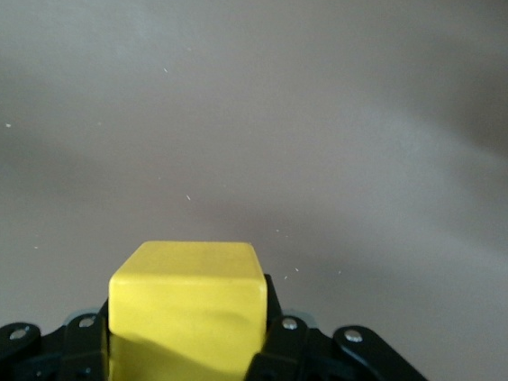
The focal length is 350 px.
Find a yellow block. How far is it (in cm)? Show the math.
Pixel: (188, 300)
Opposite edges: (109, 311), (266, 311)
Size in the image = 266 - 109 = 157 px
Real size ~ 4.9 cm
Distance = focal length * real size / size in the image = 350 * 4.9 / 157 = 10.9 cm
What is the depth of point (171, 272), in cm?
11.2
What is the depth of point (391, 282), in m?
0.412
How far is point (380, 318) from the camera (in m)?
0.419
